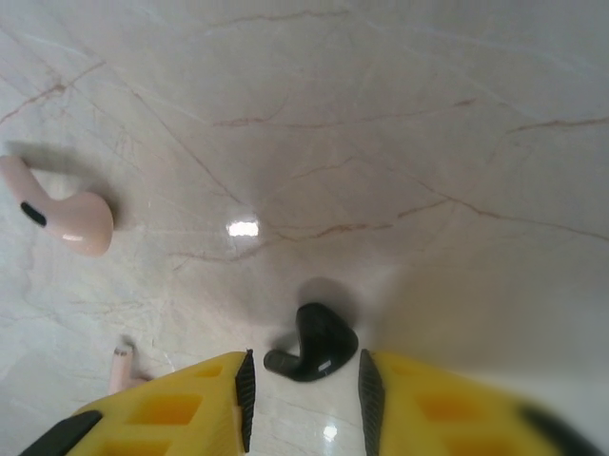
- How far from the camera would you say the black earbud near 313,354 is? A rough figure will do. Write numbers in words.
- ninety-two millimetres
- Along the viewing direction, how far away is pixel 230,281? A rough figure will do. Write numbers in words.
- ninety-six millimetres
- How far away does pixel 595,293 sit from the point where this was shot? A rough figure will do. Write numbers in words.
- seventy-one millimetres
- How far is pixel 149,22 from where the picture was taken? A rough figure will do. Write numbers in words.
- sixty-six millimetres
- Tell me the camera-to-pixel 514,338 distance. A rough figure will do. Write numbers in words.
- eighty-one millimetres
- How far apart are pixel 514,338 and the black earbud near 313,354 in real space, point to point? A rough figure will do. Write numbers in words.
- forty-six millimetres
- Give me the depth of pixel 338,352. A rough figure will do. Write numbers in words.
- ninety-one millimetres
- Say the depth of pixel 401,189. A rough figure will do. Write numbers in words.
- seventy millimetres
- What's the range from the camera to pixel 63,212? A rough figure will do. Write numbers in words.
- eighty-four millimetres
